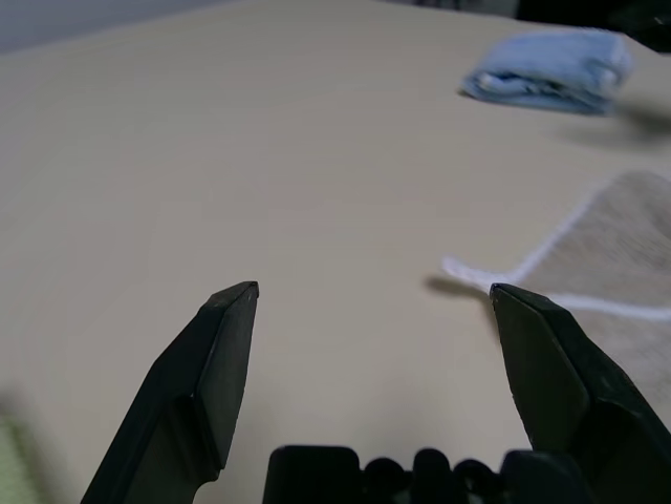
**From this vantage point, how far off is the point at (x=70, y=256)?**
12.7 in.

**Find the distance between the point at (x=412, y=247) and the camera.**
12.1 in.

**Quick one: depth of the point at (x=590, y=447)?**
2.9 in.

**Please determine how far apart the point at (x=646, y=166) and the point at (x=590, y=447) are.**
15.9 in.

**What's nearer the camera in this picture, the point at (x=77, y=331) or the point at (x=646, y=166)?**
The point at (x=77, y=331).

